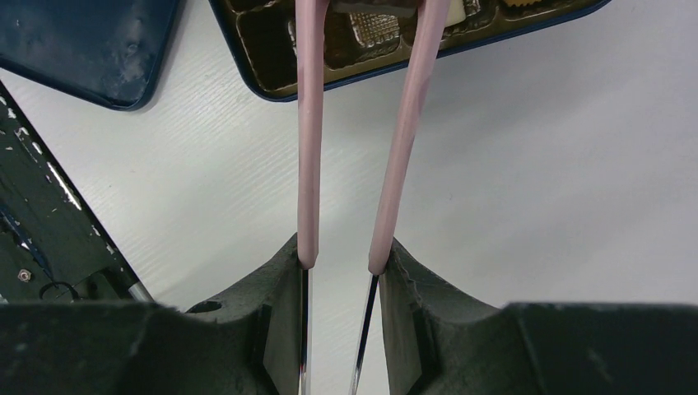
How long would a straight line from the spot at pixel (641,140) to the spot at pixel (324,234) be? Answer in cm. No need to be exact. 24 cm
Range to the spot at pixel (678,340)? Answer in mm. 32 mm
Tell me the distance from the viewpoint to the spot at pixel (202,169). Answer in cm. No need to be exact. 29 cm
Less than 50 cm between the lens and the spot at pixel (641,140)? Yes
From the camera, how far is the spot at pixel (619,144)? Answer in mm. 258 mm
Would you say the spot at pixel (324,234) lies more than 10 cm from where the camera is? Yes
